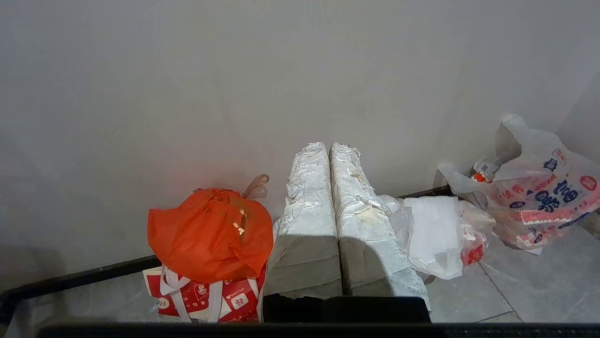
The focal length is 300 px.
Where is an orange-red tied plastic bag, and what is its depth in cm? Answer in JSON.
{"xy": [209, 235], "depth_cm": 57.3}
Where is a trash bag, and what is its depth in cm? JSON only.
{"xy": [538, 196], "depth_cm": 76.2}
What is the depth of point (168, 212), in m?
0.602
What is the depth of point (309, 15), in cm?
51.7
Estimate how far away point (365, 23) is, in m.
0.550
